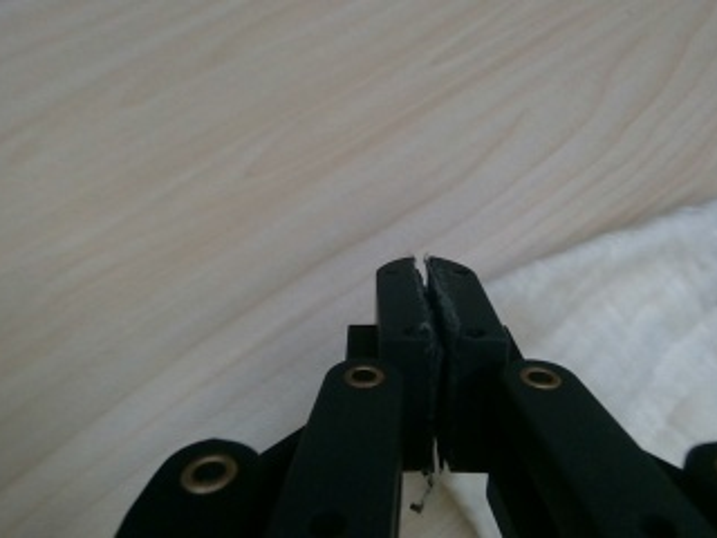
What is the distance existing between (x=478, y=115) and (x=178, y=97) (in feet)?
0.432

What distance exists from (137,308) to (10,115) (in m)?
0.120

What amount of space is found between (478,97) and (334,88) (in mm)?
63

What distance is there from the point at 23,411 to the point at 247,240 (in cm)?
8.8

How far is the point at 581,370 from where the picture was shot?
15.1cm

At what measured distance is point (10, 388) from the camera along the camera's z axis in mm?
159

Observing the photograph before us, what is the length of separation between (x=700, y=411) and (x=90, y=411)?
188 mm

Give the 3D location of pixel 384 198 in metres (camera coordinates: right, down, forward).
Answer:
(0.010, -0.027, 0.186)

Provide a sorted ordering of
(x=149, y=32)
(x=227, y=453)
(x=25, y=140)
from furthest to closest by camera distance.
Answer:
1. (x=149, y=32)
2. (x=25, y=140)
3. (x=227, y=453)

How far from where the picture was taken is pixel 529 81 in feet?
0.701

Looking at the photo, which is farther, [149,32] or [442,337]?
[149,32]

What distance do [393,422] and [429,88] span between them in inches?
7.14

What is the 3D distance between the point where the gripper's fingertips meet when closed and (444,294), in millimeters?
19

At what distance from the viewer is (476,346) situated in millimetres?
79

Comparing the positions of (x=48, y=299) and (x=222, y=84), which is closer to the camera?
(x=48, y=299)

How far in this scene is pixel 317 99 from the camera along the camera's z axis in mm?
213

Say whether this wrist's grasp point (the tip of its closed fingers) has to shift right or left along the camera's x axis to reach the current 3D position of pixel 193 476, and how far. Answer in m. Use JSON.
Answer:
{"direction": "left", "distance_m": 0.035}

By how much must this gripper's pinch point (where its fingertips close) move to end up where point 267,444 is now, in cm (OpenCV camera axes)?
(-4.1, 4.5, 3.3)

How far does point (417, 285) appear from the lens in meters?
0.104

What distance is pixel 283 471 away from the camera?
66 mm

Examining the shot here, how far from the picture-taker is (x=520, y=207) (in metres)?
0.182

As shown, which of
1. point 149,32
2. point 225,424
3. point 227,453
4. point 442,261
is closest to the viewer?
point 227,453

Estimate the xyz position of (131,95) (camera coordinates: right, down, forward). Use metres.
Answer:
(-0.101, -0.077, 0.219)

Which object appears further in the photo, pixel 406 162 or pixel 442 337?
pixel 406 162

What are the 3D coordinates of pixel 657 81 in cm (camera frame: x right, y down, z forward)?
(13.4, -8.4, 21.0)

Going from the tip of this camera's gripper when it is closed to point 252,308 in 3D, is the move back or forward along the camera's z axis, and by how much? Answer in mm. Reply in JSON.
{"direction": "forward", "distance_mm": 54}

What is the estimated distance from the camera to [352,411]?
68mm
